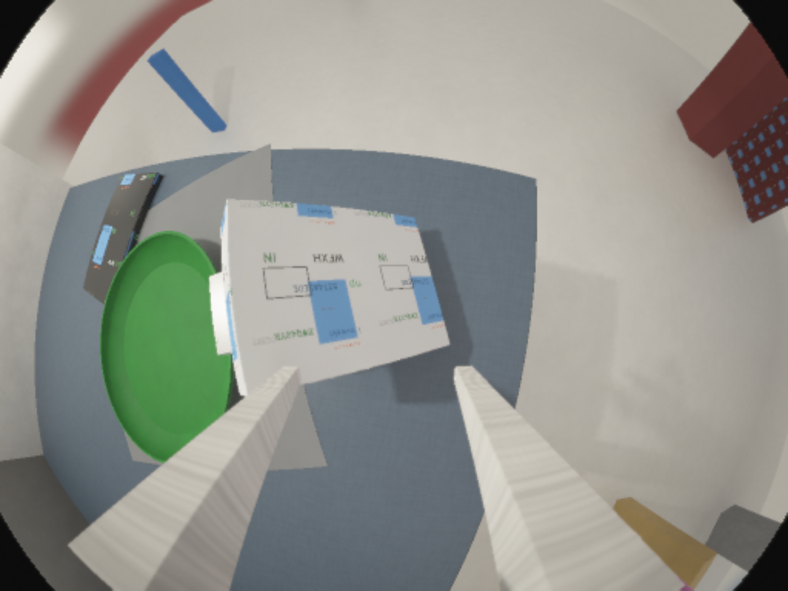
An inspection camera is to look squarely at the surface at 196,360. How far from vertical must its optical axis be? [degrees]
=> About 0°
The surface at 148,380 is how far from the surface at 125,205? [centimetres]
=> About 27.8 cm
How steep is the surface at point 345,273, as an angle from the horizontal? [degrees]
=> About 43°
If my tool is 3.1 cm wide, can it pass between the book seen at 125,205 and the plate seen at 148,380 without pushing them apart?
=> No
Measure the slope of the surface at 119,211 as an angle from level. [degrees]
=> About 0°
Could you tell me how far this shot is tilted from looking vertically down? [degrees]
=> About 11°
